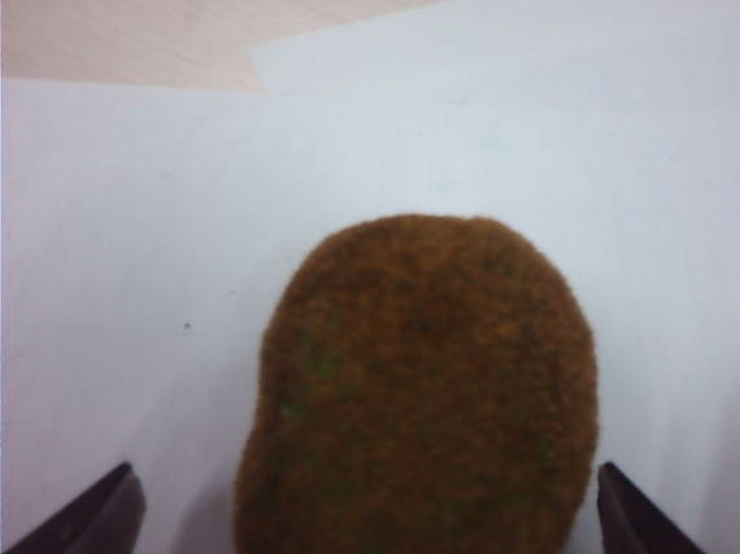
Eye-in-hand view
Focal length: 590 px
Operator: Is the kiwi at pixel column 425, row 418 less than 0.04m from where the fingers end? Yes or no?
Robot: Yes.
